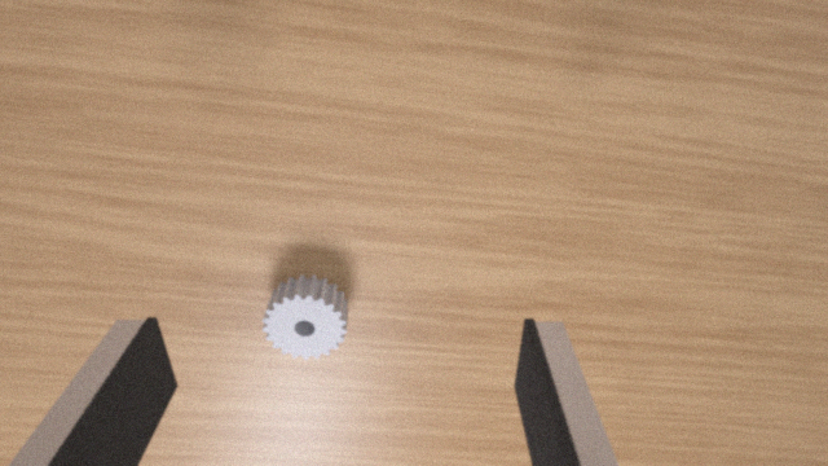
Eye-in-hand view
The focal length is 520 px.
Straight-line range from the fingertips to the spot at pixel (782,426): eight inches.
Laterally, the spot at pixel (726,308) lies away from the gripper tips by five inches right.
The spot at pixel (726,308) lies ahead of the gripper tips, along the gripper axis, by two inches.
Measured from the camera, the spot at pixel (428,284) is six inches away.
